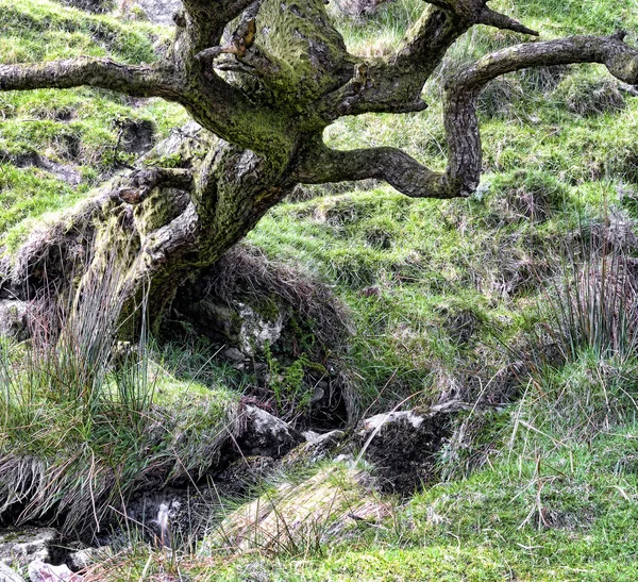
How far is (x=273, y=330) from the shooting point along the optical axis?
11.7 meters

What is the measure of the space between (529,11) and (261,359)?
849 cm

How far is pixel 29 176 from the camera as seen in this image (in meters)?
14.5

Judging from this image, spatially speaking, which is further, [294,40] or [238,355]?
[238,355]

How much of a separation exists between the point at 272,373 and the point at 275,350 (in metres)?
0.51

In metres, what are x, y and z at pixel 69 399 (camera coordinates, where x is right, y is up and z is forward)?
(-1.29, -0.56, 8.62)

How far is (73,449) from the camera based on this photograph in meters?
8.44

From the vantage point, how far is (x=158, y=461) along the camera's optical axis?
29.1 ft

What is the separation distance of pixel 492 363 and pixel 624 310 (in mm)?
1876

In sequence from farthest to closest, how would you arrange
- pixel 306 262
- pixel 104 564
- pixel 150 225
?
pixel 306 262 > pixel 150 225 > pixel 104 564

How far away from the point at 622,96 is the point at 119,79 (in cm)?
933

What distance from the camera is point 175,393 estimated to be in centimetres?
946

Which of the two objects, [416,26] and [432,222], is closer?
[416,26]

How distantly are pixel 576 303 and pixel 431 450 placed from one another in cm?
130

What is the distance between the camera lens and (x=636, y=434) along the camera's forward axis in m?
7.79

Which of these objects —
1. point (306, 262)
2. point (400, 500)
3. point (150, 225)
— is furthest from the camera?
point (306, 262)

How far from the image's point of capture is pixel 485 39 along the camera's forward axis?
17.5 meters

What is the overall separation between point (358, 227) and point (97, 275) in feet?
17.8

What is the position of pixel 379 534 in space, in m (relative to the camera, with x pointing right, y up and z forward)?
(0.25, -1.02, 7.00)

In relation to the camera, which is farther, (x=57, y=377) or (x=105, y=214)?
(x=105, y=214)

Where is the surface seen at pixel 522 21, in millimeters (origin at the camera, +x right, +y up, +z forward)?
(2242, 2962, 18359)

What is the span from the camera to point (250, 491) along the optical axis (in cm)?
895

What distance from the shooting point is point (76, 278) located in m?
11.4
